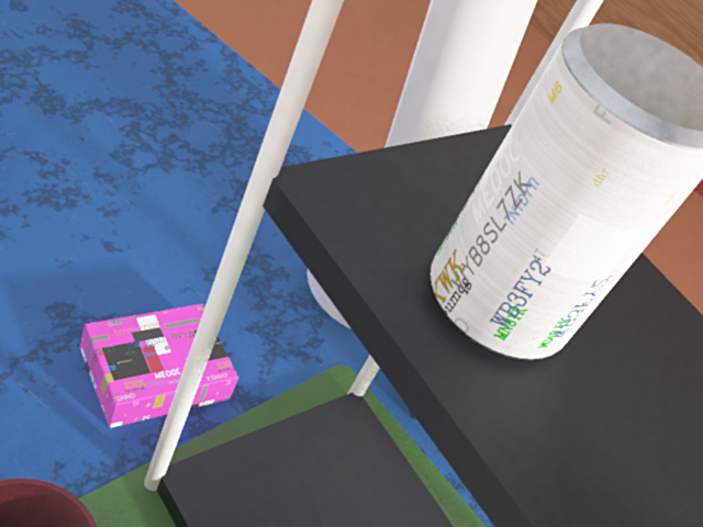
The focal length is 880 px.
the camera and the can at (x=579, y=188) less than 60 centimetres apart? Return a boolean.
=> true
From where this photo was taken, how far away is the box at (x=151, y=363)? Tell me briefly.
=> It's about 60.2 centimetres away.
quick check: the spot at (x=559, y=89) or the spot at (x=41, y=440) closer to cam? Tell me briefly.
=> That would be the spot at (x=559, y=89).
